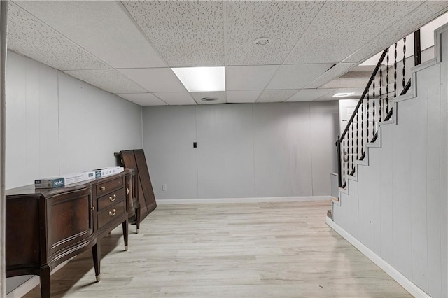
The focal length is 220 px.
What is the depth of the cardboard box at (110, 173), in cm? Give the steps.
Edges: (95, 174), (124, 169)
True size ≈ 34.4 cm
Size in the image = √((124 − 95)² + (174 − 169)²) = 29 px
Depth = focal length × true size / size in the image = 220 × 34.4 / 29 = 261.0 cm
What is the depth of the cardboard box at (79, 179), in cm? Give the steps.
Edges: (64, 180), (95, 174)
True size ≈ 30.4 cm
Size in the image = √((95 − 64)² + (180 − 174)²) = 32 px
Depth = focal length × true size / size in the image = 220 × 30.4 / 32 = 209.0 cm
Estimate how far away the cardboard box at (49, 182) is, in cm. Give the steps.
Edges: (34, 184), (65, 182)
True size ≈ 25.1 cm
Size in the image = √((65 − 34)² + (184 − 182)²) = 31 px
Depth = focal length × true size / size in the image = 220 × 25.1 / 31 = 178.1 cm
